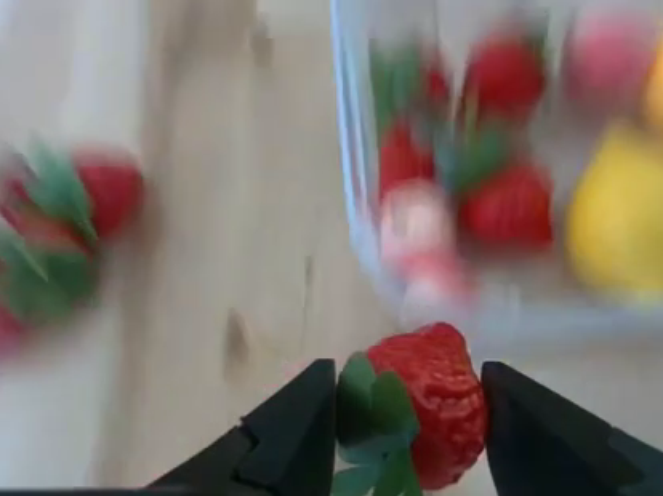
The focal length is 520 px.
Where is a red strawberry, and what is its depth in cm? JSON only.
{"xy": [425, 354], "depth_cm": 10.0}
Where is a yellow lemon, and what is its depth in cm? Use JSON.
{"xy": [641, 208], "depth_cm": 15.9}
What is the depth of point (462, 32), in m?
0.237
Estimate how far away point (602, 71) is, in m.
0.192
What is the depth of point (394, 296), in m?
0.197
